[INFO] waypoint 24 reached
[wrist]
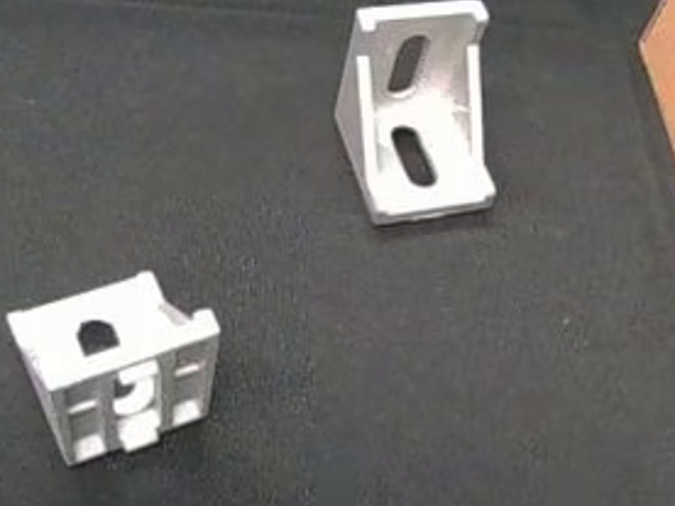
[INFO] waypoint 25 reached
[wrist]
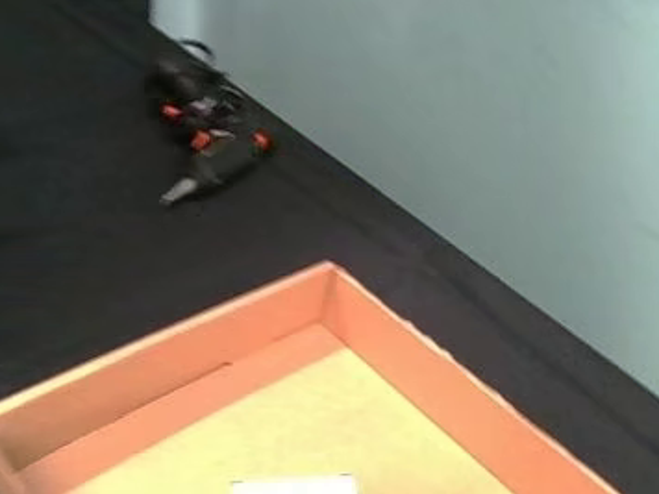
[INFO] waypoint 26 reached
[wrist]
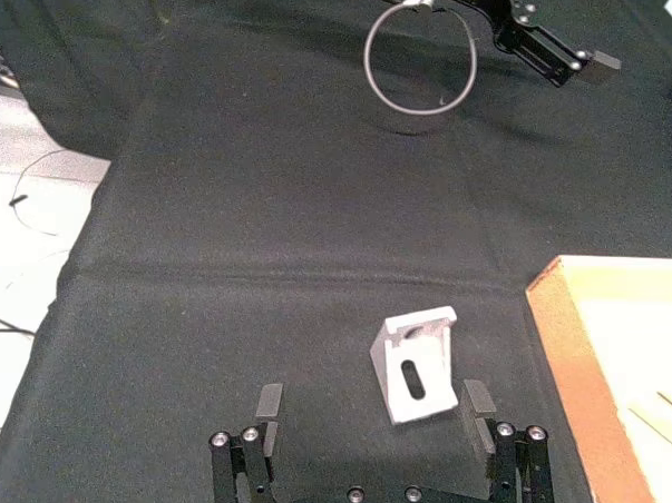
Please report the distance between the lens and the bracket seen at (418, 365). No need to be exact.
23cm

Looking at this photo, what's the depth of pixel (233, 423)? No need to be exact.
21cm

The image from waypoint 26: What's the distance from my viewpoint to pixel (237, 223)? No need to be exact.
27cm

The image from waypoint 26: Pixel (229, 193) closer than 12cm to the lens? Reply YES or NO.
NO

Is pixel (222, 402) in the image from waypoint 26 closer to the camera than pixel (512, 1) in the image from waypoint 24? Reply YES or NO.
YES

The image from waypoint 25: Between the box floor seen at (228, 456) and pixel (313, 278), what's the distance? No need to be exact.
11cm

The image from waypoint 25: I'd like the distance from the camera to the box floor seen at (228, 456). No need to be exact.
33cm

